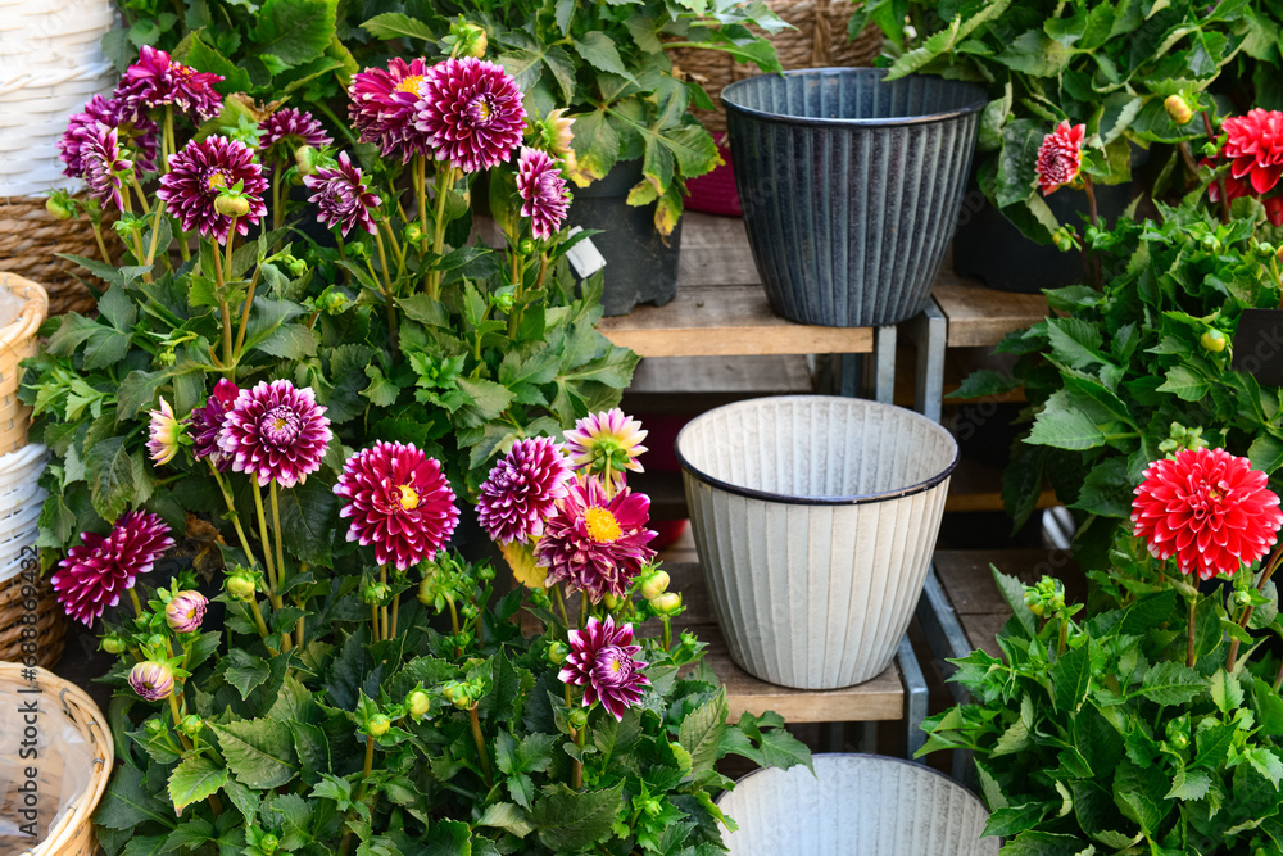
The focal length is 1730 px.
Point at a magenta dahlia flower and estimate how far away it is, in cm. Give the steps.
Location: (397, 503)
Edge pixels: (359, 452), (435, 555)
Size in pixels = √((435 - 359)² + (555 - 452)²) = 128 px
Actual size ≈ 8.6 cm
Distance from the camera = focal length × actual size / size in pixels = 1730 × 8.6 / 128 = 116.2 cm
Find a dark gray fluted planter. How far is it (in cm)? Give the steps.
Location: (849, 186)
Edge pixels: (837, 325), (862, 68)
Size in pixels = √((862 - 837)² + (325 - 68)²) = 258 px
Actual size ≈ 22.5 cm
Distance from the camera = focal length × actual size / size in pixels = 1730 × 22.5 / 258 = 150.9 cm
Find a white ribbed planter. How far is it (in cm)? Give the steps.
Location: (815, 529)
Edge pixels: (815, 395), (815, 688)
Size in pixels = 688 - 395 = 293 px
Actual size ≈ 24.6 cm
Distance from the camera = focal length × actual size / size in pixels = 1730 × 24.6 / 293 = 145.2 cm
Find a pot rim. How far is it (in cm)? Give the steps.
Location: (803, 498)
Edge pixels: (675, 454), (955, 467)
Size in pixels = √((955 - 675)² + (467 - 454)²) = 280 px
Actual size ≈ 22.4 cm
Distance from the camera = focal length × actual size / size in pixels = 1730 × 22.4 / 280 = 138.4 cm
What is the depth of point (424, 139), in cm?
121.5
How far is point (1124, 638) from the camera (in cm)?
127.2
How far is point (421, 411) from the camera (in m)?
1.33
